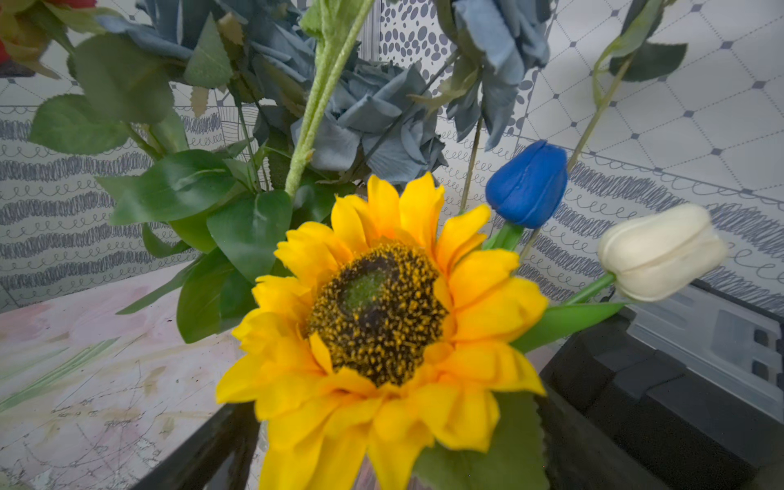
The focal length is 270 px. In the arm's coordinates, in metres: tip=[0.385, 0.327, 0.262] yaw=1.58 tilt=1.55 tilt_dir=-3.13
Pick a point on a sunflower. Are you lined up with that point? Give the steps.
Sunflower: pixel (382, 323)
Going straight down, the gripper lands at: (389, 396)
Gap right in the picture ≈ -0.005 m
Gap up in the picture ≈ -0.002 m
Picture right, in the arm's axes = (cos(yaw), sin(yaw)) = (cos(1.58), sin(1.58)) = (-0.009, 1.000)
Picture up, in the arm's axes = (-sin(yaw), cos(yaw)) = (-1.000, -0.009)
Move = gap right * picture right + gap up * picture up = -0.005 * (-0.009, 1.000) + (-0.002) * (-1.000, -0.009) = (0.002, -0.005) m
Goal = tip + move = (0.385, 0.327) + (0.002, -0.005) = (0.387, 0.322) m
Length of the move = sqrt(0.002^2 + (-0.005)^2) = 0.005 m
Lined up (within 0.02 m)? 0.005 < 0.02, so yes
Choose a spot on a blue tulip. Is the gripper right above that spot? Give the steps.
Blue tulip: pixel (528, 184)
Going straight down, the gripper lands at: (389, 396)
Gap right in the picture ≈ 0.064 m
Gap up in the picture ≈ 0.073 m
Picture right, in the arm's axes = (cos(yaw), sin(yaw)) = (cos(1.58), sin(1.58)) = (-0.009, 1.000)
Picture up, in the arm's axes = (-sin(yaw), cos(yaw)) = (-1.000, -0.009)
Move = gap right * picture right + gap up * picture up = 0.064 * (-0.009, 1.000) + 0.073 * (-1.000, -0.009) = (-0.074, 0.063) m
Goal = tip + move = (0.385, 0.327) + (-0.074, 0.063) = (0.311, 0.390) m
Length of the move = sqrt((-0.074)^2 + 0.063^2) = 0.097 m
Lined up (within 0.02 m)? 0.097 >= 0.02, so no
